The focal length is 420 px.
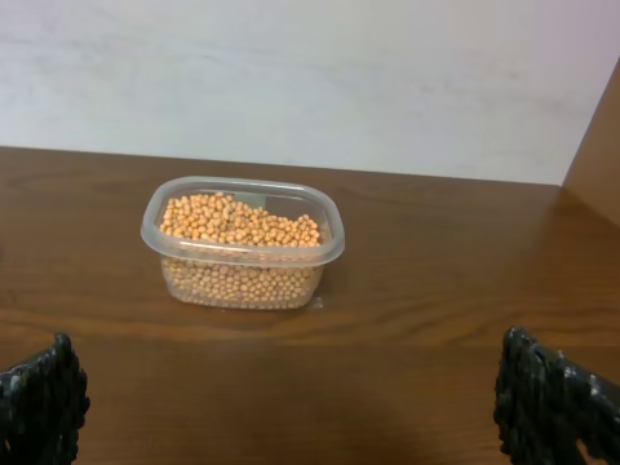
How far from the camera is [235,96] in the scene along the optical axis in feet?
1.837

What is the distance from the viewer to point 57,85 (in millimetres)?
514

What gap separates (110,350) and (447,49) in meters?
0.548

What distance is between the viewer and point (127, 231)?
1.381 feet

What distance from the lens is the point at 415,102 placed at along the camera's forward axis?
1.992 feet

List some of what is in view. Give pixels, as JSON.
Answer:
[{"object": "clear rounded-rectangular plastic tub", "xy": [153, 233]}]

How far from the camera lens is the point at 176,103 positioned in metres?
0.551

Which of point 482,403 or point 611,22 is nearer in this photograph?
point 482,403

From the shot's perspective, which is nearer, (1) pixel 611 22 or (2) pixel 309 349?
(2) pixel 309 349

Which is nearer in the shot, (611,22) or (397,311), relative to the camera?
(397,311)

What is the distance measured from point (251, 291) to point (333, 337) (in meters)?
0.076

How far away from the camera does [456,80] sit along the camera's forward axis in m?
0.601

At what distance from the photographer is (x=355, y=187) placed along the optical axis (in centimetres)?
59.1

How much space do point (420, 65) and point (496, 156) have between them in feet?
0.662

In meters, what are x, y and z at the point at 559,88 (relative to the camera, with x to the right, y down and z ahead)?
(0.366, -0.212, 0.634)

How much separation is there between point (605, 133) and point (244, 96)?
54.0 centimetres

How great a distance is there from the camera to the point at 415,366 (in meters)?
0.325

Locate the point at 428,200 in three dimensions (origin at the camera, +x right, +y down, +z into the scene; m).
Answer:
(0.161, -0.043, 0.585)
